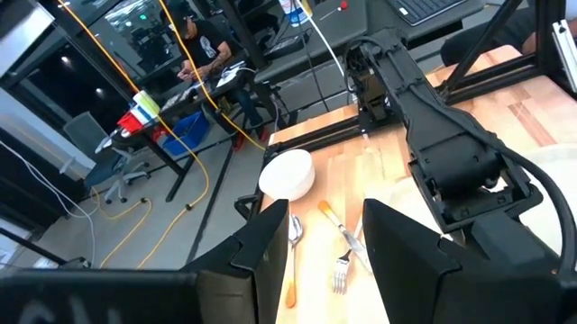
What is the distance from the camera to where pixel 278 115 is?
2546 mm

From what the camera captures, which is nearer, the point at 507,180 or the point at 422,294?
the point at 422,294

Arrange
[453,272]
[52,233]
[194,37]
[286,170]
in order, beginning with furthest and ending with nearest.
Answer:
[52,233] > [194,37] > [286,170] > [453,272]

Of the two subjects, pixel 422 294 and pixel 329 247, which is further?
pixel 329 247

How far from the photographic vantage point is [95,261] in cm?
287.3

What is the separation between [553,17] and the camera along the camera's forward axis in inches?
21.99

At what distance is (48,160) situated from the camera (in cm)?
394.8

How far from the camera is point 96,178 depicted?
11.438 ft

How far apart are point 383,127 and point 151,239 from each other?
2530 mm

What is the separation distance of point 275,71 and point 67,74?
395.9 cm

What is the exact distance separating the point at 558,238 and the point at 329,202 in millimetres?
399

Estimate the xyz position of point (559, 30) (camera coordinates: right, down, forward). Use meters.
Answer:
(0.521, -0.263, 0.563)

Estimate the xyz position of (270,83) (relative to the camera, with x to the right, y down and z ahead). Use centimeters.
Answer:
(-8.3, -32.2, 114.8)

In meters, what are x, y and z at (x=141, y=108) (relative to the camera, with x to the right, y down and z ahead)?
(-1.216, -0.460, 2.352)

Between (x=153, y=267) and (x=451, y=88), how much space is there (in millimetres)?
2437

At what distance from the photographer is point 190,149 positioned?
11.267 feet

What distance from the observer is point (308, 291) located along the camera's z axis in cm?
55.2

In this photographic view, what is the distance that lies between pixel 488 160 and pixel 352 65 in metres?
0.25

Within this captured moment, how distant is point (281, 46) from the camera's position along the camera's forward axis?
3.792ft

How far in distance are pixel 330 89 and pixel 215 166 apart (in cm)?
139.3

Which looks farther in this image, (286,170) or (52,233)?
(52,233)

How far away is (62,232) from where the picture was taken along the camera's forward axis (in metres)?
3.77

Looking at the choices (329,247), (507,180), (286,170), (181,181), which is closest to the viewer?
(507,180)
